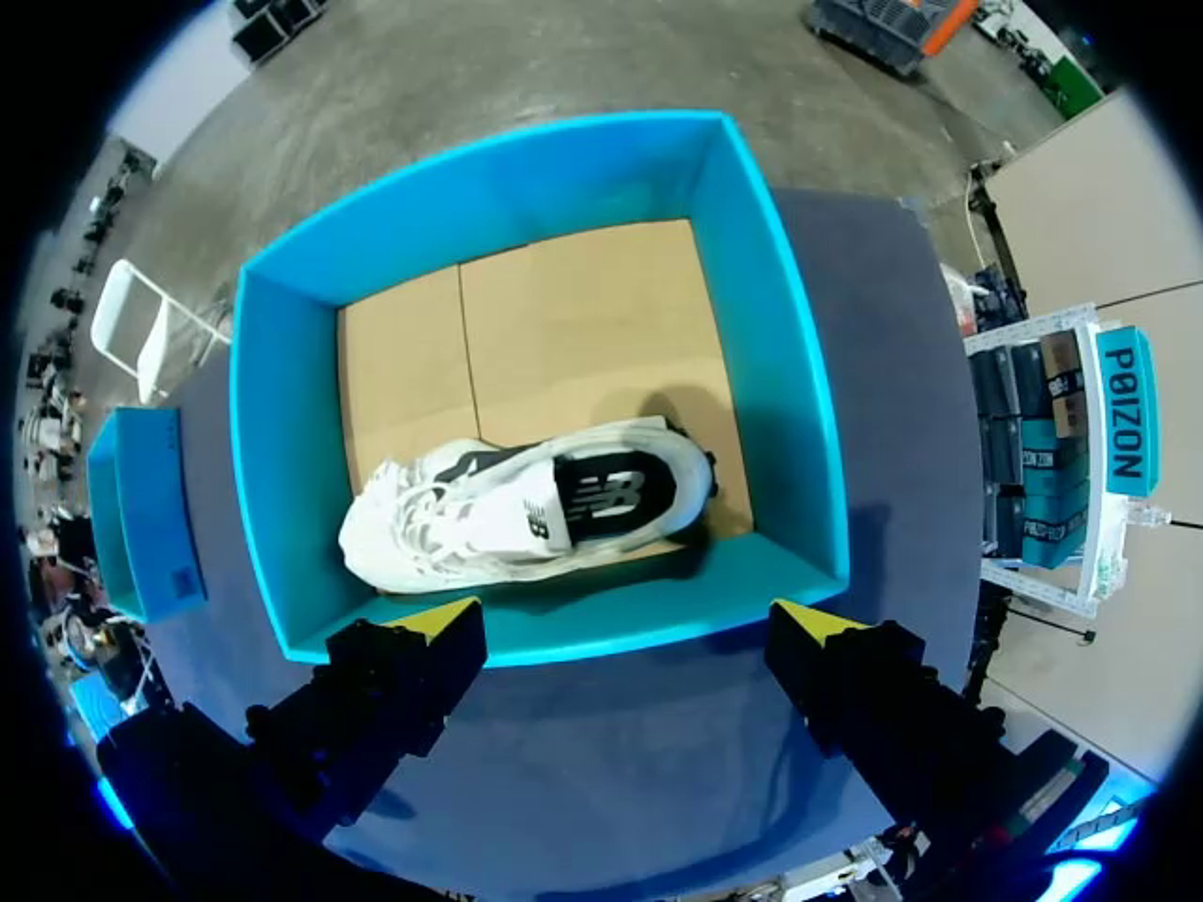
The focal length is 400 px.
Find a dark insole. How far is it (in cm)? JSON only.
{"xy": [611, 493], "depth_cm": 27.2}
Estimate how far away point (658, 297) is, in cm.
31.3
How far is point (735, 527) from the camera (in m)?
0.321
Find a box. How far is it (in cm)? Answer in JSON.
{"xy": [561, 179], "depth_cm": 22.5}
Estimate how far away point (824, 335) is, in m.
0.323
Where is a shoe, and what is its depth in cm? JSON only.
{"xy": [478, 515], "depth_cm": 22.8}
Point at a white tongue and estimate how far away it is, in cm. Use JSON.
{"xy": [515, 525], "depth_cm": 22.2}
